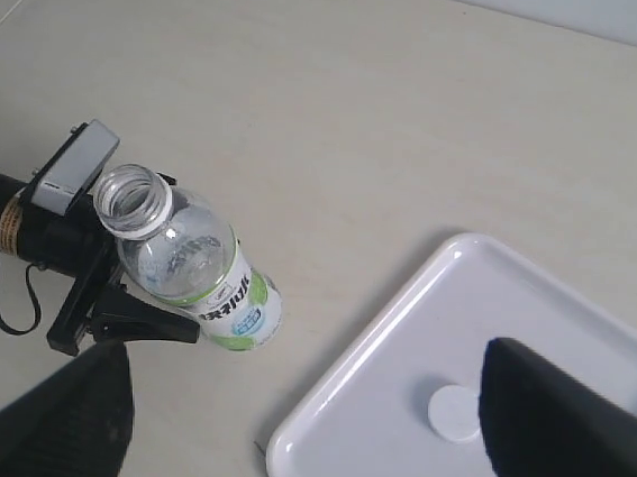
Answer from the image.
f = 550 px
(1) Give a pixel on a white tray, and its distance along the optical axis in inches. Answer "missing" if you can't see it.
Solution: (394, 394), 17.3 in
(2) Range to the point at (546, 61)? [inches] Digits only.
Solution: 21.4
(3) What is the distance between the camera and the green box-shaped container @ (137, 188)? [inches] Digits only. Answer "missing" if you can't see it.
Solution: missing
